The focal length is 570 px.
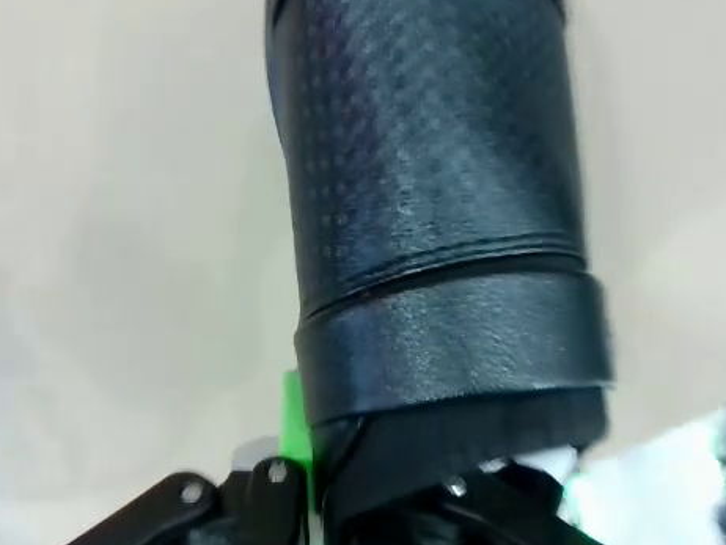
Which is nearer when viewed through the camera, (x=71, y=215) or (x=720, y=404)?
(x=71, y=215)

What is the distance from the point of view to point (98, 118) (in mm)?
272

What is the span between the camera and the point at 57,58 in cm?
25.3

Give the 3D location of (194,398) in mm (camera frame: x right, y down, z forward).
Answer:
(-115, 88, 376)

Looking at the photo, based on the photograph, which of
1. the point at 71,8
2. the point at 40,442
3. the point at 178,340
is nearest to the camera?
the point at 71,8

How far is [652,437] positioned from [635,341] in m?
0.106

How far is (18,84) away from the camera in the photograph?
0.852 ft

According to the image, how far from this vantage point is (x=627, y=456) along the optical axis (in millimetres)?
529

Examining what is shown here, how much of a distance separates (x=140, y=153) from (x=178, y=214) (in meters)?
0.040

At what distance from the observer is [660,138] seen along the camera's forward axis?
0.269 metres

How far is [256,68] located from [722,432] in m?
0.616

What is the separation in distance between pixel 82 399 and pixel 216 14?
29.7 cm

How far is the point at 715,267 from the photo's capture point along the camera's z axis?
308 mm

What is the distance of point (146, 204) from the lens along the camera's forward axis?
11.76 inches

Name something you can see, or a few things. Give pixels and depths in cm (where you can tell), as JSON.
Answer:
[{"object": "black shoe", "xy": [432, 157]}, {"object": "bare table", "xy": [49, 170], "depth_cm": 28.8}]

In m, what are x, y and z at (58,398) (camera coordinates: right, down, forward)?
(-0.230, 0.099, 0.388)

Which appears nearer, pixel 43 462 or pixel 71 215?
pixel 71 215

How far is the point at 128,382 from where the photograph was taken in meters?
0.372
